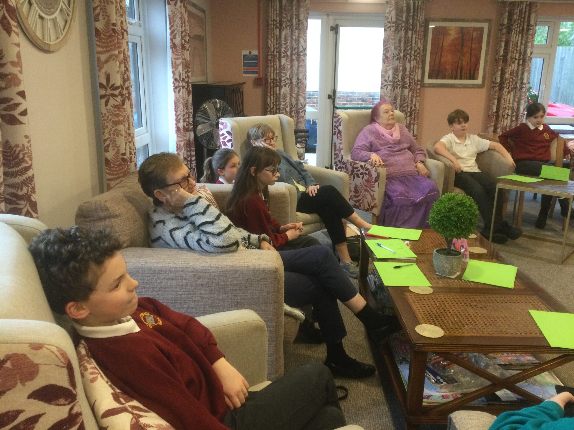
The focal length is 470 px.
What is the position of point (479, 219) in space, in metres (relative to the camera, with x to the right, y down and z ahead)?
(1.78, 0.04, 4.36)

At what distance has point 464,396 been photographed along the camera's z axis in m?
1.59

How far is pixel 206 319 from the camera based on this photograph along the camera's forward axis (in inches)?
52.2

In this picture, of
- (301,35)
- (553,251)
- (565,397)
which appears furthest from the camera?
(301,35)

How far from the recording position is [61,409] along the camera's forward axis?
2.10ft

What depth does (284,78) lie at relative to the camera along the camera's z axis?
538cm

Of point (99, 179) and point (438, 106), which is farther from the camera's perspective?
point (438, 106)

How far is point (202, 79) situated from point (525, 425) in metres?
4.55

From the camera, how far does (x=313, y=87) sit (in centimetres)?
579

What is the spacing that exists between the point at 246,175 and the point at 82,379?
1510mm

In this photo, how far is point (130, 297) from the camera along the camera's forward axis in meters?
0.96

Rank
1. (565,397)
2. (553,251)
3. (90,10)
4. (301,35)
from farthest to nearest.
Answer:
(301,35)
(553,251)
(90,10)
(565,397)

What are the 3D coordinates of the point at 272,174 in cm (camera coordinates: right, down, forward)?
(-7, -20, 230)

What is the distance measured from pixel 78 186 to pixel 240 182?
0.72 meters

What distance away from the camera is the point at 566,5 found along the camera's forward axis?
541 cm

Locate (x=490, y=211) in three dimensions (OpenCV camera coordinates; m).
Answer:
(1.59, -0.03, 3.69)

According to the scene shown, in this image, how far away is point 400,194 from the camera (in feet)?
11.7

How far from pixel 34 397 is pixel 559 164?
4.66 m

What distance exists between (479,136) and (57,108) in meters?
3.74

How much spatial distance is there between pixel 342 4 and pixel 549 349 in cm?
486

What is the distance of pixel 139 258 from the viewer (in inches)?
62.1

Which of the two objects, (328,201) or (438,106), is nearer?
(328,201)

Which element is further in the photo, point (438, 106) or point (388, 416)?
point (438, 106)
